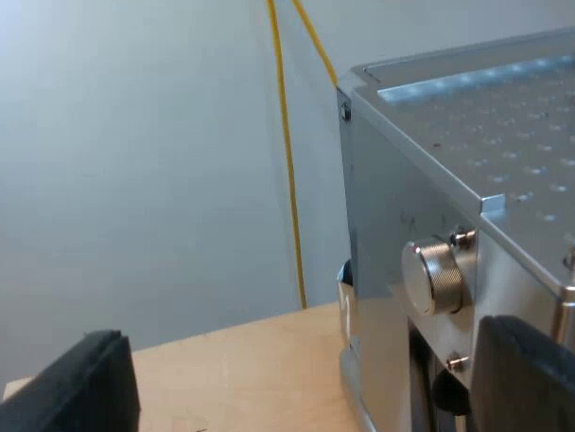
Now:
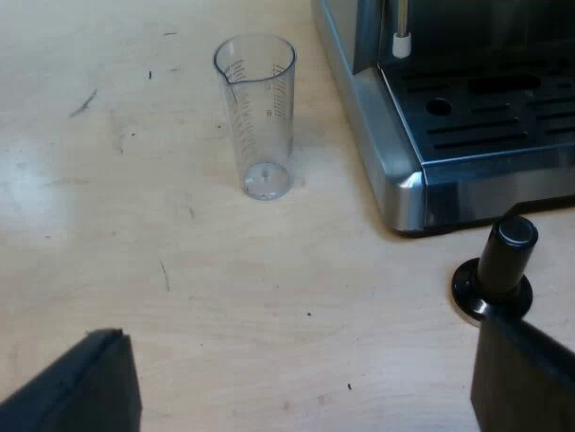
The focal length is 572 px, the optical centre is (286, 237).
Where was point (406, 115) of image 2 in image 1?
out of view
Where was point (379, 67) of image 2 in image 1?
out of view
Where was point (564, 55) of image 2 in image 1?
out of view
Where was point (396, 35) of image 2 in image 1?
out of view
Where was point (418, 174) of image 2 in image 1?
out of view
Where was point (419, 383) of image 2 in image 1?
out of view
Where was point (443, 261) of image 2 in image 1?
out of view
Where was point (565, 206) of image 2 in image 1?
out of view
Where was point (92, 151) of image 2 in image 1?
out of view
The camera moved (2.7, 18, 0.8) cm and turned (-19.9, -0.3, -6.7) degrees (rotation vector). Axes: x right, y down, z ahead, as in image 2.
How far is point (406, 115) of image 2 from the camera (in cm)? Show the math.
Match in image 1: out of view, so can't triangulate
Estimated depth: about 40.8 cm
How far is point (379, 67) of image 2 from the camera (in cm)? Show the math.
Match in image 1: out of view, so can't triangulate
Estimated depth: about 44.3 cm
